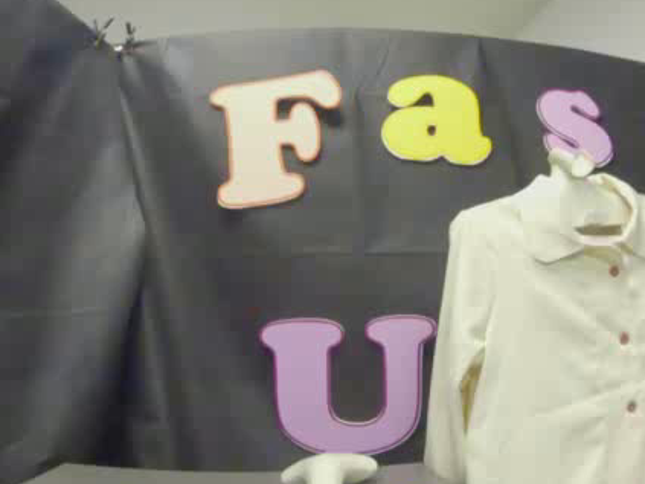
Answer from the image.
Depth estimate for pixel [581, 206], please.
A) 62.7 cm
B) 227.4 cm
C) 32.9 cm
D) 119.4 cm
-> A)
Which is nearer in depth, pixel [205, 101] or pixel [455, 347]?
A) pixel [455, 347]
B) pixel [205, 101]
-> A)
Distance between pixel [256, 46] and pixel [616, 176] please
A) 50.7 cm
B) 89.1 cm
C) 28.8 cm
-> B)
Hey, which is nearer the camera, pixel [616, 176] or pixel [116, 455]?
A) pixel [116, 455]
B) pixel [616, 176]
-> A)
Pixel [330, 6] closer than pixel [256, 46]?
A) Yes
B) No
-> B)
